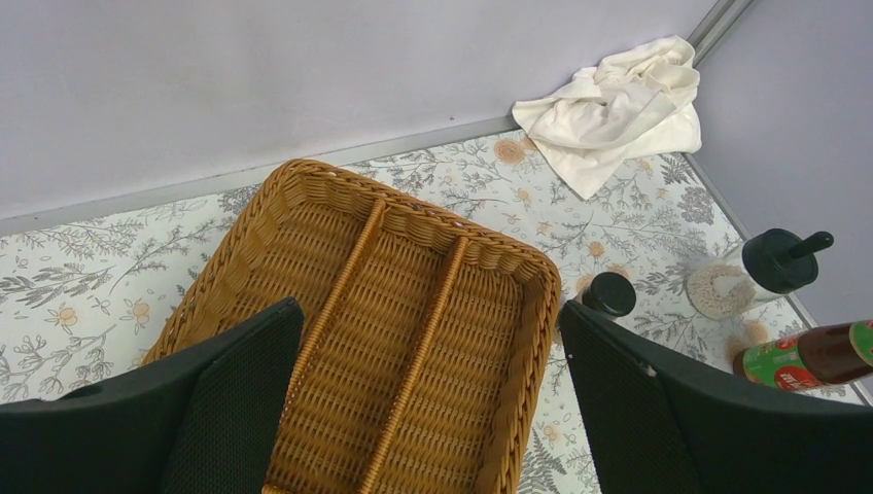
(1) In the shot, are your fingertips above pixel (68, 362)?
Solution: Yep.
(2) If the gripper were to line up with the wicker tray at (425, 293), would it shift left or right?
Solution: Left.
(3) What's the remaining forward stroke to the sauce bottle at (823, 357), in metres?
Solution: About 0.099 m.
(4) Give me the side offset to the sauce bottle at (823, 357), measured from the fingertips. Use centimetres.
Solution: 34.8 cm to the right.
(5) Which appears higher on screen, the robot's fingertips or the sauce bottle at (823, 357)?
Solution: The robot's fingertips.
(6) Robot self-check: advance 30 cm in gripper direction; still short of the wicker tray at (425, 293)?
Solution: Nope.
